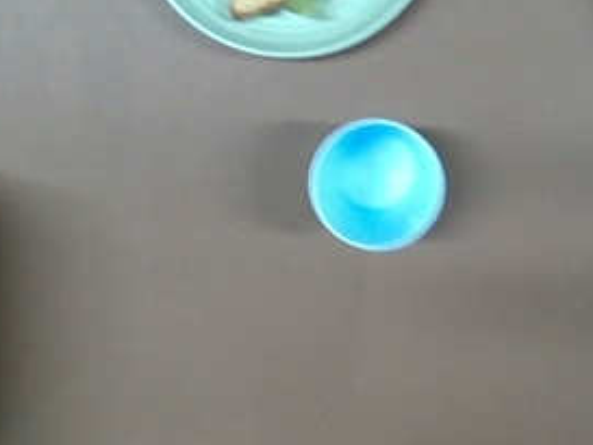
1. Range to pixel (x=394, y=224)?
~53 centimeters
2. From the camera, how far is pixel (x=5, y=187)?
~59 centimeters
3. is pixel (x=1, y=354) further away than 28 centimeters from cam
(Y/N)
Y
